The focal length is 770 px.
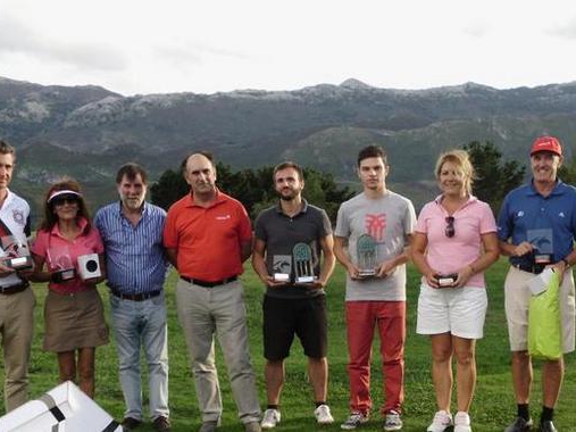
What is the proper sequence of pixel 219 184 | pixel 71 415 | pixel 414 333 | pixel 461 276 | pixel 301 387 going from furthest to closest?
pixel 219 184 → pixel 414 333 → pixel 301 387 → pixel 461 276 → pixel 71 415

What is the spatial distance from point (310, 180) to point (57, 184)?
156 ft

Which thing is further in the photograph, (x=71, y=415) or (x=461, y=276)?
(x=461, y=276)

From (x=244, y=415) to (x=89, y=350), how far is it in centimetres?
145

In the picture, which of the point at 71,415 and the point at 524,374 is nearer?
the point at 71,415

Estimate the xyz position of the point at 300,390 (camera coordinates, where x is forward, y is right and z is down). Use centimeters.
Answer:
(858, 14, 195)

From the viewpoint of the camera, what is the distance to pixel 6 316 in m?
6.27

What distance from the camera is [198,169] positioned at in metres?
6.55

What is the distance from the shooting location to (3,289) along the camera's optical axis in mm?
6242

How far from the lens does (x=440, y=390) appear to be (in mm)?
6590

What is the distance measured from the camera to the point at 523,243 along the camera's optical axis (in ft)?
20.1

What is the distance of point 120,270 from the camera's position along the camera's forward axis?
22.0ft

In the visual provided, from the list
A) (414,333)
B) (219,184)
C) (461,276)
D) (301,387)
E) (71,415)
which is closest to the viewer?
(71,415)

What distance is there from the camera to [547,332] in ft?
19.6

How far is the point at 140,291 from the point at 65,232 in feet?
2.66

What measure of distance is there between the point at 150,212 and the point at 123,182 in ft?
1.28

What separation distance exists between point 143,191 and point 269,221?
44.6 inches

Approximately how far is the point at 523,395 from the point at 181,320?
3025 millimetres

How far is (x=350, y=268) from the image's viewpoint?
6685mm

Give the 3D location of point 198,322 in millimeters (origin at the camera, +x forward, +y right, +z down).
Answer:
(6724, -781, 927)

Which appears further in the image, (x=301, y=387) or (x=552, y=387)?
(x=301, y=387)

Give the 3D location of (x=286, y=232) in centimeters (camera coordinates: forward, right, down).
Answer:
(675, -1, 15)

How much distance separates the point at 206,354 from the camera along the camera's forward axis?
676 centimetres
